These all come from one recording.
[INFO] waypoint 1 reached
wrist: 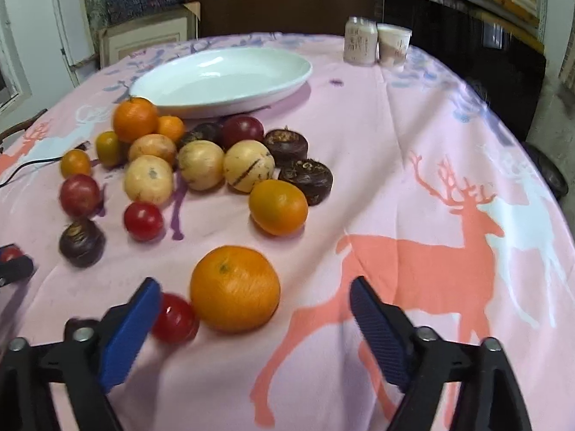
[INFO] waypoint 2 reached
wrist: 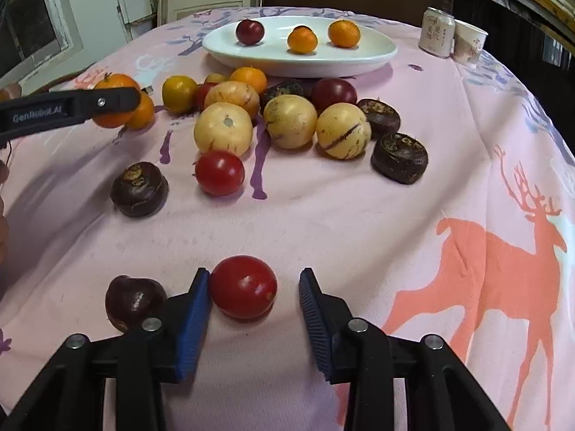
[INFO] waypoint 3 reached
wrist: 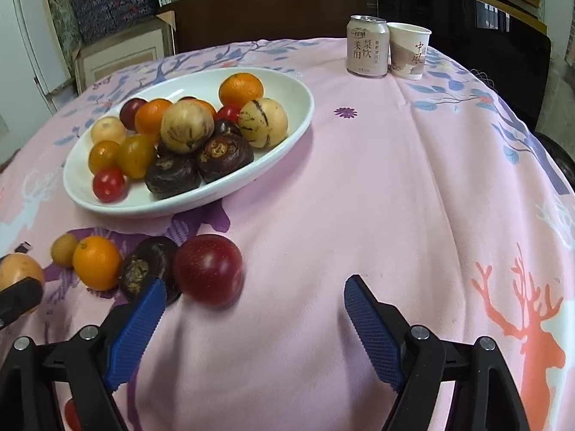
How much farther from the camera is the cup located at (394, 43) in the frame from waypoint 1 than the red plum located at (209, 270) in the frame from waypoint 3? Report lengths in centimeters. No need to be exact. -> 25 centimeters
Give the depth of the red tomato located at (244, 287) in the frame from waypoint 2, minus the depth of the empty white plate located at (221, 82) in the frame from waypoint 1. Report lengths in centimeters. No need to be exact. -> -26 centimeters
